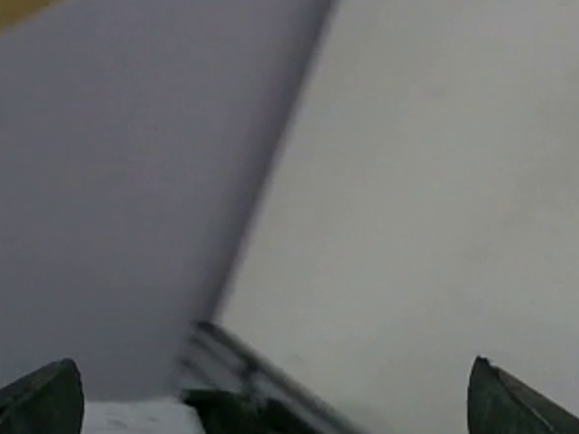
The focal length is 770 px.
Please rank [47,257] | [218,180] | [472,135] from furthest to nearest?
1. [218,180]
2. [47,257]
3. [472,135]

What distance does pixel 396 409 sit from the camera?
62.8cm

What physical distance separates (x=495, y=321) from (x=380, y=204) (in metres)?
0.180

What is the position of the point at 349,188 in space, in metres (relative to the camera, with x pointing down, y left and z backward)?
(-0.026, -0.058, -0.754)

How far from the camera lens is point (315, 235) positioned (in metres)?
0.774

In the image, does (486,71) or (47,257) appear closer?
(486,71)

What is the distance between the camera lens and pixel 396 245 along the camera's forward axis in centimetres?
68.3

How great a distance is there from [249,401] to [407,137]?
30.8 cm

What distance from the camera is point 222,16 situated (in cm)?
89.2

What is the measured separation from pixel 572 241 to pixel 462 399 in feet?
0.474

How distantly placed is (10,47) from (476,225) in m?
0.490

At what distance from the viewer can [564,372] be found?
0.520 m

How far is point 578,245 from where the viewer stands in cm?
54.1

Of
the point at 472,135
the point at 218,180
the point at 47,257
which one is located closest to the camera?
the point at 472,135

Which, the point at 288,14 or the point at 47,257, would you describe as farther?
the point at 288,14

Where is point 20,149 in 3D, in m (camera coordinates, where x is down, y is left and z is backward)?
(-0.069, 0.278, -0.808)

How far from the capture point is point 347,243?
0.735 m

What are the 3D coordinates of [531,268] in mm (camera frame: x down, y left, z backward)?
(39, -179, -565)

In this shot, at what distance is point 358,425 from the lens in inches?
25.81

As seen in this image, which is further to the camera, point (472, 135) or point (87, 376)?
point (87, 376)

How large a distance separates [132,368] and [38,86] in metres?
0.347

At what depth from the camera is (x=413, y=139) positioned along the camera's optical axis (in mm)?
702

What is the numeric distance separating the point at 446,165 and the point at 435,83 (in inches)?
3.36
